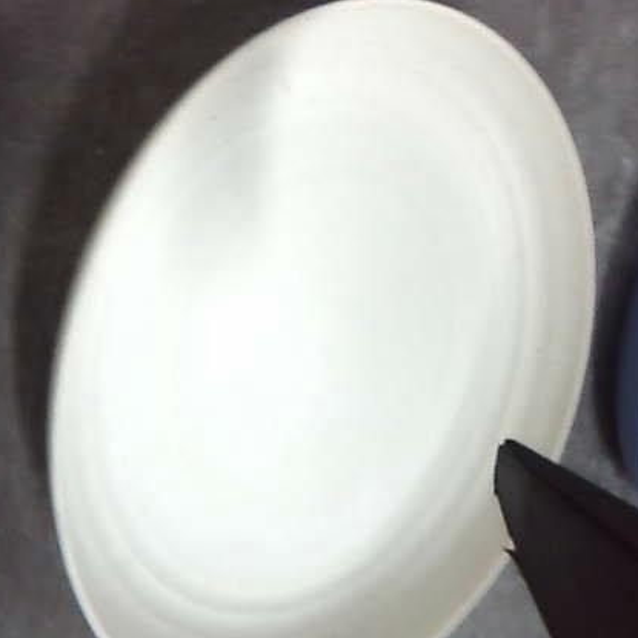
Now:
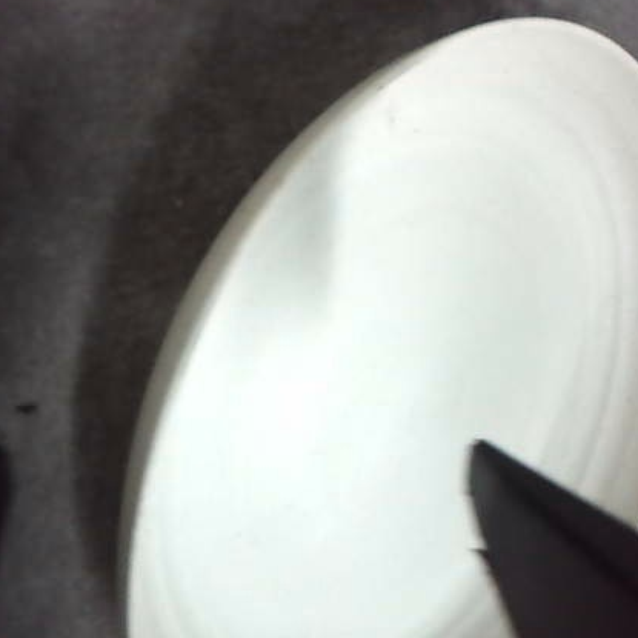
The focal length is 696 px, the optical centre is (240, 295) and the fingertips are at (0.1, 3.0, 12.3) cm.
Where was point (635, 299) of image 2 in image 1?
[536, 257]
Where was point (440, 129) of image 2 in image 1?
[331, 95]
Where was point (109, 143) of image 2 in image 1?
[37, 98]
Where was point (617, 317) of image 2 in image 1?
[521, 275]
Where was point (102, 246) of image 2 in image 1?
[33, 185]
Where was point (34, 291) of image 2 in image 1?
out of view
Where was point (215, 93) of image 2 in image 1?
[129, 60]
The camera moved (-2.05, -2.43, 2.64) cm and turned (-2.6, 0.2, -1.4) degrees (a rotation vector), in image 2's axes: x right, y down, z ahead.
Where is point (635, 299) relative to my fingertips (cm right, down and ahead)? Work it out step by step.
In image 1: (536, 257)
Lens distortion: small
Corrected for the turn = (536, 257) rotated by (2.6, -0.2, 1.4) degrees = (535, 233)
Disparity in x = 535 - 635 = -100 px
Pixels from centre = 535 - 240 = 295 px
Depth = (focal length * move right - pixels from centre * move ahead) / disparity = (696 * (-2.05) - 295 * 2.64) / (-100) = (-1426.8 - 778.8) / (-100) = -2205.6 / (-100) = 22.1 cm
Right of the camera = (x - centre x) * depth / focal length = (635 - 240) * 22.1 / 696 = 12.5 cm
Down from the camera = (y - centre y) * depth / focal length = (299 - 295) * 22.1 / 696 = 0.1 cm
From the fingertips = (right, down, depth) - fingertips = (12.5, 0.1, 22.1) - (0.1, 3.0, 12.3) = (12.4, -2.9, 9.8) cm
Would closing now pinch that exact spot? no
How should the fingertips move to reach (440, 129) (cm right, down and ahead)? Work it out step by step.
In image 1: (331, 95)
Lens distortion: small
Corrected for the turn = (331, 95) rotated by (2.6, -0.2, 1.4) degrees = (335, 63)
Disparity in x = 335 - 440 = -105 px
Pixels from centre = 335 - 240 = 95 px
Depth = (focal length * move right - pixels from centre * move ahead) / disparity = (696 * (-2.05) - 95 * 2.64) / (-105) = (-1426.8 - 250.8) / (-105) = -1677.6 / (-105) = 16.0 cm
Right of the camera = (x - centre x) * depth / focal length = (440 - 240) * 16.0 / 696 = 4.6 cm
Down from the camera = (y - centre y) * depth / focal length = (129 - 295) * 16.0 / 696 = -3.8 cm
From the fingertips = (right, down, depth) - fingertips = (4.6, -3.8, 16.0) - (0.1, 3.0, 12.3) = (4.5, -6.8, 3.7) cm
Would closing now pinch that exact spot? no
